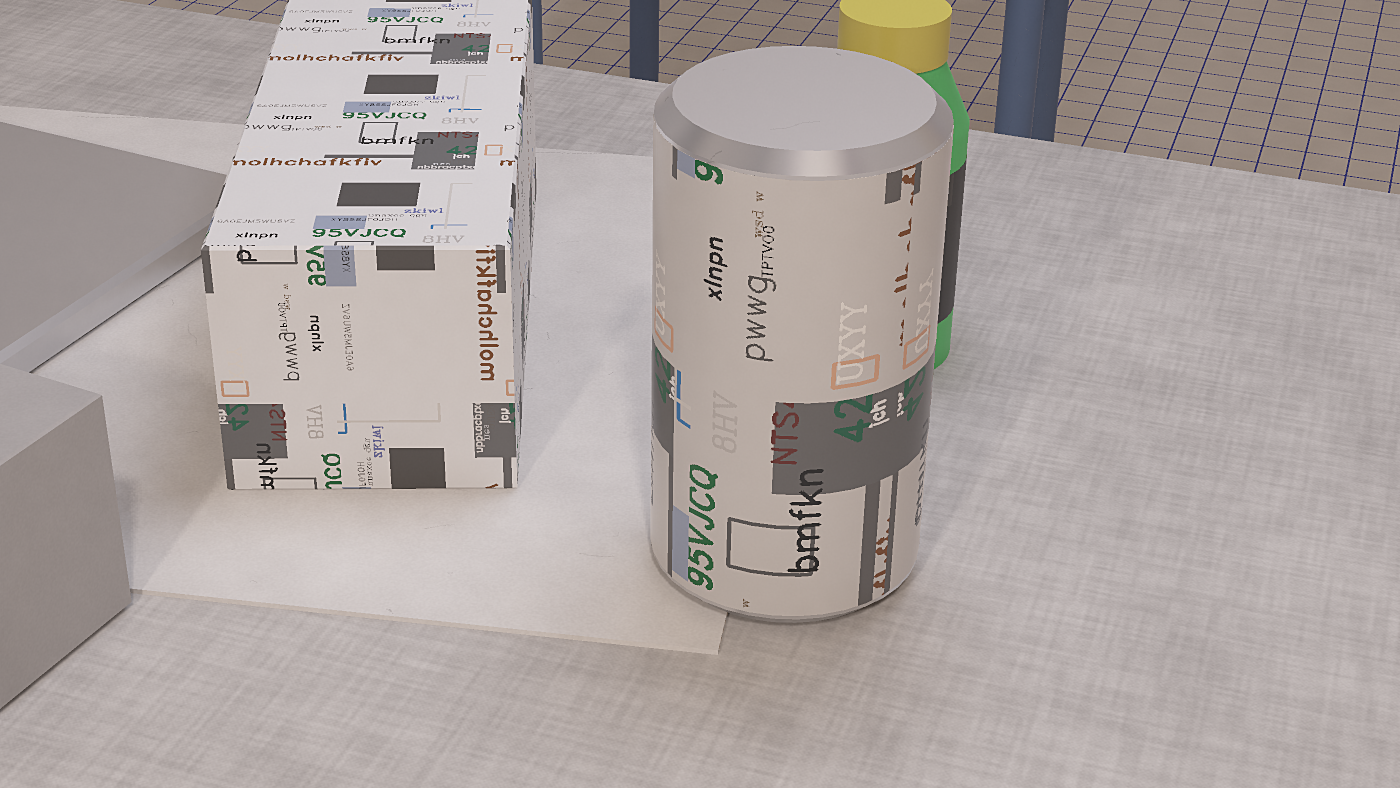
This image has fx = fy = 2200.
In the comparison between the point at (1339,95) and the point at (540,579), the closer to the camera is the point at (540,579).
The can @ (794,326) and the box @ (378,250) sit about 0.114 metres from each other.
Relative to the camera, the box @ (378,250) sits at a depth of 0.529 metres.
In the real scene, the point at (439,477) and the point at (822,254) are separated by 0.145 metres, point to point.
